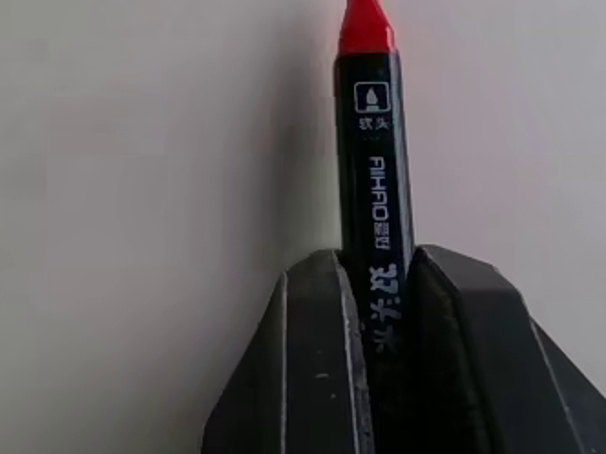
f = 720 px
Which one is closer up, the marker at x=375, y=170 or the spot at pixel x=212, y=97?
The marker at x=375, y=170

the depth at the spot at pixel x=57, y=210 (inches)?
Roughly 4.4 in

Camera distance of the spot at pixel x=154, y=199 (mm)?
Roughly 115 mm

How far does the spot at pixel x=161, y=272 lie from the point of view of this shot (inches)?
Roughly 4.4 in

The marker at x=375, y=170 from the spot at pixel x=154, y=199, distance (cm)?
Roughly 3.8 cm

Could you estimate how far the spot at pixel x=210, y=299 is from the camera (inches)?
Roughly 4.4 in

